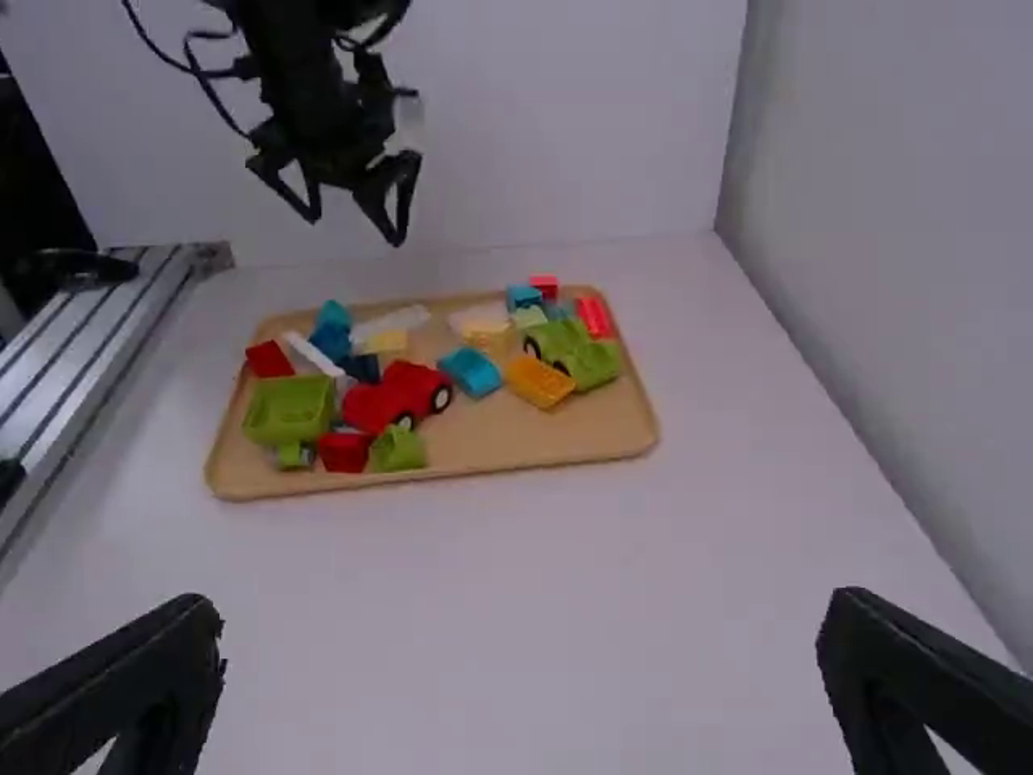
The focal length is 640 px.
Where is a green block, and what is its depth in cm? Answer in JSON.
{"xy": [399, 451], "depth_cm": 50.3}
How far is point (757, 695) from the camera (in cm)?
37.3
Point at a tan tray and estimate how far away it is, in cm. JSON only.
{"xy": [496, 431], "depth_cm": 55.2}
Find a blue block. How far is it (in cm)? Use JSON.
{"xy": [464, 364], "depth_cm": 59.4}
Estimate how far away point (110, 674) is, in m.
0.071
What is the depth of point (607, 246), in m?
0.816
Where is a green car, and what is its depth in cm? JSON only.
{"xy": [560, 343], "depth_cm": 60.8}
